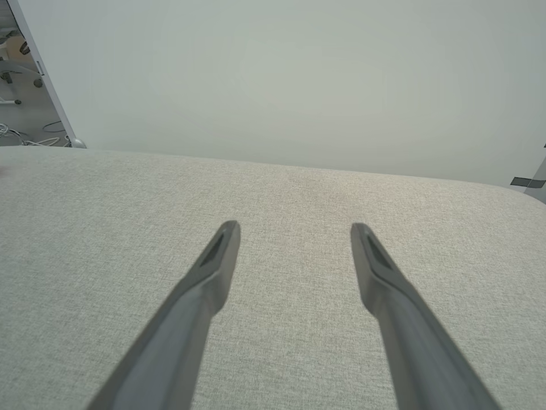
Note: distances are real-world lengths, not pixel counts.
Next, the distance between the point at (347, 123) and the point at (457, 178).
27.8 centimetres
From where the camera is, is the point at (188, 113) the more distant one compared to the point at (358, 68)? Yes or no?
yes
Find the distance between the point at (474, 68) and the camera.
47.5 centimetres
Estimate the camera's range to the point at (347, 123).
59.7 centimetres
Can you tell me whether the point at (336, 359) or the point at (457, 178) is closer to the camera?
the point at (336, 359)
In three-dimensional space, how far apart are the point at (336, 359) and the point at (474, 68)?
55.0 centimetres
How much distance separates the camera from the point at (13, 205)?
36.3 centimetres
